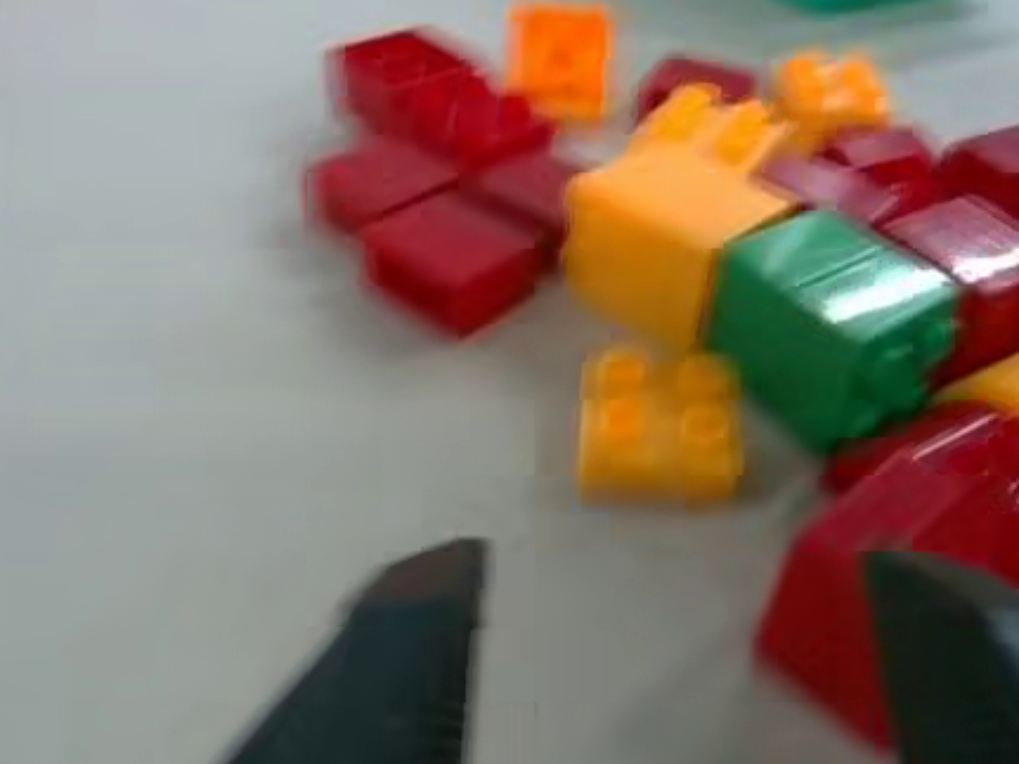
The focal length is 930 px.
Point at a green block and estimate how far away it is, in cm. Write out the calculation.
Location: (833, 322)
Edges: (717, 273), (927, 387)
Size in pixels = √((927 - 717)² + (387 - 273)²) = 239 px
Physical size ≈ 4.8 cm
Distance from the camera = focal length · physical size / size in pixels = 930 · 4.8 / 239 = 18.7 cm
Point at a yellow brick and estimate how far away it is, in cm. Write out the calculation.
Location: (653, 216)
Edges: (612, 319), (701, 157)
Size in pixels = √((701 - 612)² + (319 - 157)²) = 185 px
Physical size ≈ 4.0 cm
Distance from the camera = focal length · physical size / size in pixels = 930 · 4.0 / 185 = 20.1 cm
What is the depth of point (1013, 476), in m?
0.156
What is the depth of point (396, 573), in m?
0.091
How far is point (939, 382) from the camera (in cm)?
19.1
